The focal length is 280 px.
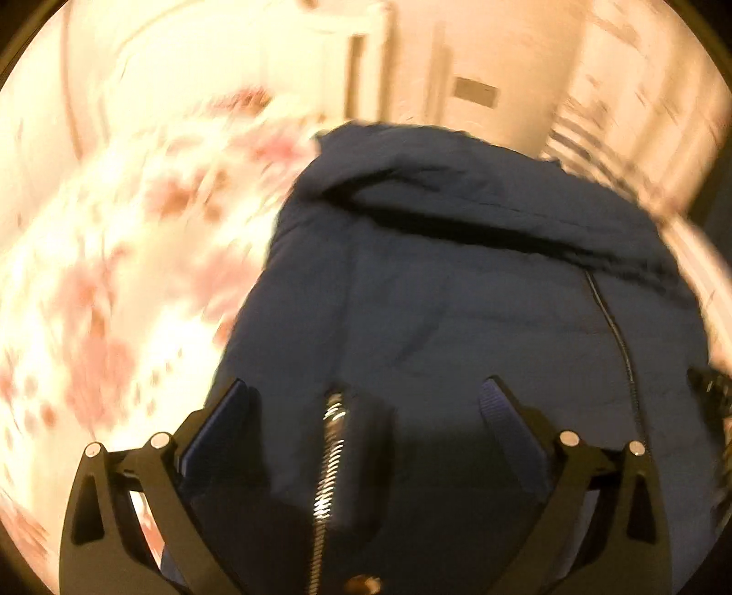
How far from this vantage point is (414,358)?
5.06 inches

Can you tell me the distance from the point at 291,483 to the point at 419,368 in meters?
0.07

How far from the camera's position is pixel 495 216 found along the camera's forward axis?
0.18 metres

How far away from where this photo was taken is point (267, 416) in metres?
0.10

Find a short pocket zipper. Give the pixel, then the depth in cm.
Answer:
(331, 458), 9.8 cm

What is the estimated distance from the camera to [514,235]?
0.18 meters

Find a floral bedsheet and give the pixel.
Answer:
(114, 298)

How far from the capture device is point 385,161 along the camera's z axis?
177 millimetres

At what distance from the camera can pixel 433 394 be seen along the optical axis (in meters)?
0.12

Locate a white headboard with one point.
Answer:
(182,92)

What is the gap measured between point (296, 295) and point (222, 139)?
10.01 inches

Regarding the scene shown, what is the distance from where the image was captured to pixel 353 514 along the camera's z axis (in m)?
0.08

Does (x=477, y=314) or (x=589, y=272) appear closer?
(x=477, y=314)

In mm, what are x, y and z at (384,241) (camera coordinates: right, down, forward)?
(12, -37, 186)

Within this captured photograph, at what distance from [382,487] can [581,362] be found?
13.1 centimetres

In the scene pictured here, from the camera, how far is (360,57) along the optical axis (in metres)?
0.71

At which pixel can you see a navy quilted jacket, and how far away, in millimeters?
(457, 298), 155 millimeters

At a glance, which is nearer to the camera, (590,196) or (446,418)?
(446,418)

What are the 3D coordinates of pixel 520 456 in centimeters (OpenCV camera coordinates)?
(4.9, 5.0, 6.9)

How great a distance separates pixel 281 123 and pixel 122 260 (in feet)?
0.95

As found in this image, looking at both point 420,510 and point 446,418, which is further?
point 446,418
